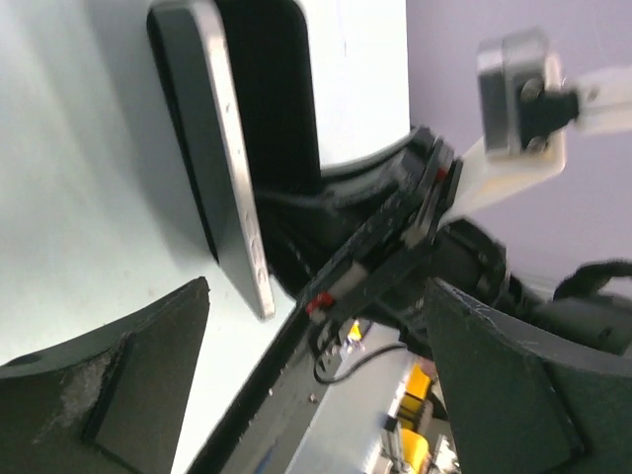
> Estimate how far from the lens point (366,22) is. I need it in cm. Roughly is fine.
approximately 36 centimeters
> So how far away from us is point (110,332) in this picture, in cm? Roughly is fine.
approximately 9 centimeters
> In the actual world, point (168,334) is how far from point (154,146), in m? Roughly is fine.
approximately 0.12 meters
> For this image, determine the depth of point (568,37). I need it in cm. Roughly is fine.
approximately 46 centimeters
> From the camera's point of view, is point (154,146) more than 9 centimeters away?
yes
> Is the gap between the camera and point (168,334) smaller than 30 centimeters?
yes
